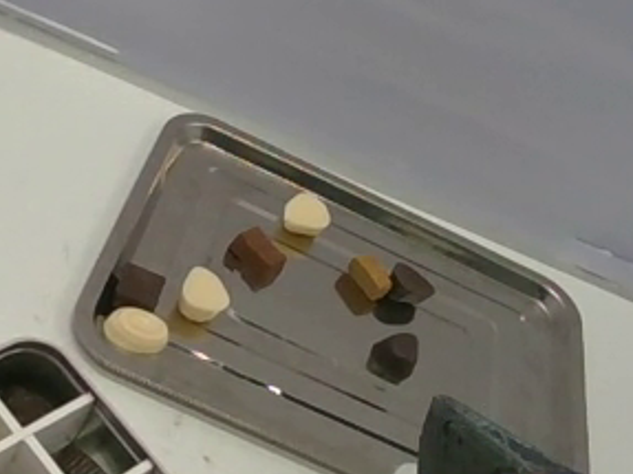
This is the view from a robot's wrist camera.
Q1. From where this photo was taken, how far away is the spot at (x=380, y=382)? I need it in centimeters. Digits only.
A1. 63.1

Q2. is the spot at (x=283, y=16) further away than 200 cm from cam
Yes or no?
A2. no

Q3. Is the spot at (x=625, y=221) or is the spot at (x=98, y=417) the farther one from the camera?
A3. spot at (x=625, y=221)

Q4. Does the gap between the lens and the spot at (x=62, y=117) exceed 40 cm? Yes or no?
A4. yes

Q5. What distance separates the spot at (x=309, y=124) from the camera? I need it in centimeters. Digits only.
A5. 79.1

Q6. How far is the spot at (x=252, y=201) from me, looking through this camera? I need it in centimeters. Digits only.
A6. 69.7

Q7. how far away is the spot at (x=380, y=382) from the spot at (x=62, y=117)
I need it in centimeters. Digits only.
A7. 28.9

